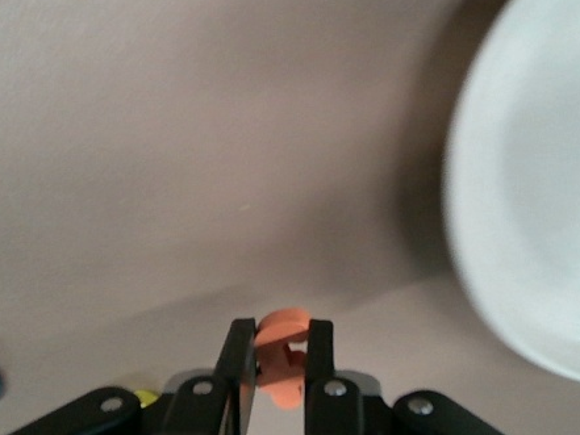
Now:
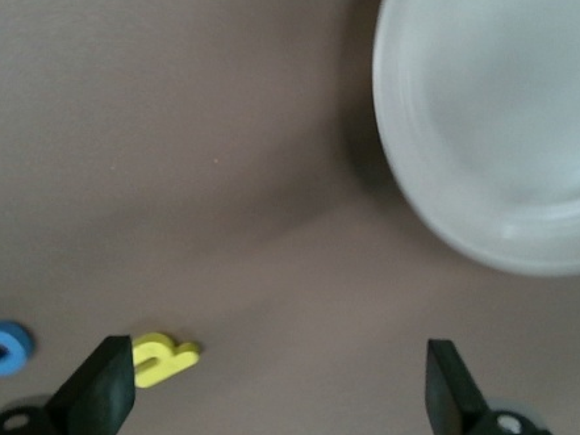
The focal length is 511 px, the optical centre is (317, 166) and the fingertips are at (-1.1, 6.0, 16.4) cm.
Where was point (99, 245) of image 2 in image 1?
[96, 285]
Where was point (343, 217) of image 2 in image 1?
[383, 288]
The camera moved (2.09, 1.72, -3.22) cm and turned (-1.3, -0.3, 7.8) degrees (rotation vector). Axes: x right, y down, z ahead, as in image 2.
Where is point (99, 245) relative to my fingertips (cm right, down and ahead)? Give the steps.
In image 1: (96, 285)
Lens distortion: small
With the camera's turn undone = (96, 285) rotated by (1.3, 0.3, -7.8) degrees = (118, 301)
Disparity in y = 301 - 245 = 56 px
Pixels from centre = 301 - 166 = 135 px
Depth = (focal length * move down - pixels from centre * move ahead) / disparity = (511 * 1.72 - 135 * (-3.22)) / 56 = (878.92 - (-434.7)) / 56 = 1313.62 / 56 = 23.5 cm
Right of the camera = (x - centre x) * depth / focal length = (99 - 317) * 23.5 / 511 = -10.0 cm
Down from the camera = (y - centre y) * depth / focal length = (245 - 166) * 23.5 / 511 = 3.6 cm
From the fingertips = (right, down, depth) - fingertips = (-10.0, 3.6, 23.5) - (-1.1, 6.0, 16.4) = (-8.9, -2.4, 7.1) cm
If I closed now, would that point be between the fingertips? no
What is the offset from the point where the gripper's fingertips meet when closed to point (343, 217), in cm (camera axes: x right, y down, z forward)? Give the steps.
In image 1: (383, 288)
Lens distortion: small
With the camera's turn undone = (383, 288) rotated by (1.3, 0.3, -7.8) degrees = (400, 266)
Disparity in x = 400 - 343 = 57 px
Pixels from centre = 400 - 317 = 83 px
Depth = (focal length * move right - pixels from centre * move ahead) / disparity = (511 * 2.09 - 83 * (-3.22)) / 57 = (1067.99 - (-267.26)) / 57 = 1335.25 / 57 = 23.4 cm
Right of the camera = (x - centre x) * depth / focal length = (343 - 317) * 23.4 / 511 = 1.2 cm
Down from the camera = (y - centre y) * depth / focal length = (217 - 166) * 23.4 / 511 = 2.3 cm
From the fingertips = (right, down, depth) - fingertips = (1.2, 2.3, 23.4) - (-1.1, 6.0, 16.4) = (2.3, -3.7, 7.0) cm
If I closed now, would that point be between the fingertips? no
